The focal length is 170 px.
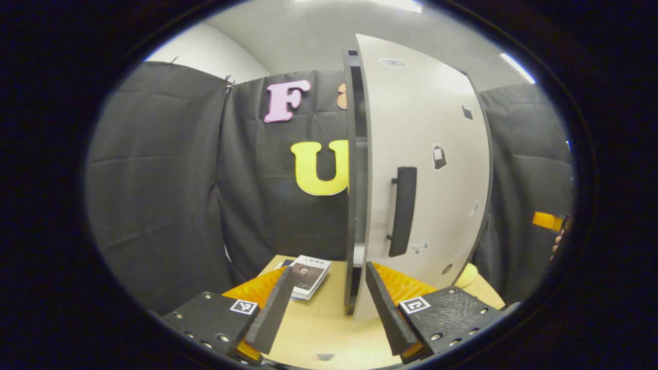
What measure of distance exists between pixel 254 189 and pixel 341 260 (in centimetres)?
18.1

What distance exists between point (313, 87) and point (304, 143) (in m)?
0.112

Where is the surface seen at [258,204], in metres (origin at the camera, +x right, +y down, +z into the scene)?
(-0.103, 0.028, 0.227)

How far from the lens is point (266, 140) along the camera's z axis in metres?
0.222

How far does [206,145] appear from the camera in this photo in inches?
7.80

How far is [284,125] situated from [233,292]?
23.5cm

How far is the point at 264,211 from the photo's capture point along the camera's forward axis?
22.8 cm

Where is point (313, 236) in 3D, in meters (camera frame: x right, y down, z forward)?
(-0.022, 0.081, 0.229)

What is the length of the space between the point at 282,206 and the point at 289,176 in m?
0.050

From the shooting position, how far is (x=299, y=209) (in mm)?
224

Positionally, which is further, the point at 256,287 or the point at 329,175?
the point at 329,175

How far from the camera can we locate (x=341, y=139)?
0.214 m

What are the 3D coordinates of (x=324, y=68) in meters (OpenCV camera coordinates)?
(-0.007, -0.233, 0.213)

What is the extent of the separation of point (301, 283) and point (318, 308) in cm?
4.0

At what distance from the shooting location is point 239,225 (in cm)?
22.8

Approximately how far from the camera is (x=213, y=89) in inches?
7.72

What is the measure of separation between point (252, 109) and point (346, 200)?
0.222 m

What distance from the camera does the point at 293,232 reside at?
0.230m

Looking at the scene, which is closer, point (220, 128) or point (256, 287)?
point (256, 287)

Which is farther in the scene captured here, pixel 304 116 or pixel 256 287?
pixel 304 116

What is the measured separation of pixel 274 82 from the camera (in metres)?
0.216
